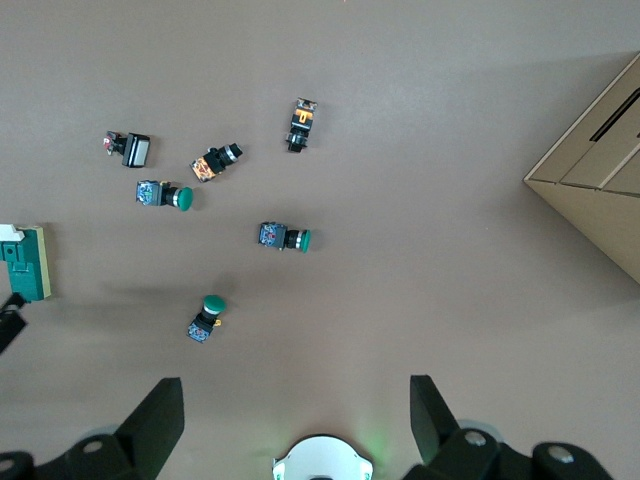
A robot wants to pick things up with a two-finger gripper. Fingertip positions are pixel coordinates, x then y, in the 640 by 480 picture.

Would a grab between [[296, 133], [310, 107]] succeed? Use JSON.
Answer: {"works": false, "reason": "too_narrow"}

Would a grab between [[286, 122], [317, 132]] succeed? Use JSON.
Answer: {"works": true}

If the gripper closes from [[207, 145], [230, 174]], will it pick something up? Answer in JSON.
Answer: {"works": true}

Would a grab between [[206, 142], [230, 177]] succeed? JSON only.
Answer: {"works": true}

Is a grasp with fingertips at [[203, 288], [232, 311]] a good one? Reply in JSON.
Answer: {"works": true}

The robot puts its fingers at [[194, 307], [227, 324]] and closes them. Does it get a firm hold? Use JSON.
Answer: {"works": true}

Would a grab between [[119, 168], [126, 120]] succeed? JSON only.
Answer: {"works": true}

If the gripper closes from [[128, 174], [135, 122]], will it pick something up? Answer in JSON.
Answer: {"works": true}

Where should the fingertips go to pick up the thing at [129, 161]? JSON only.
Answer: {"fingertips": [[129, 127], [129, 170]]}

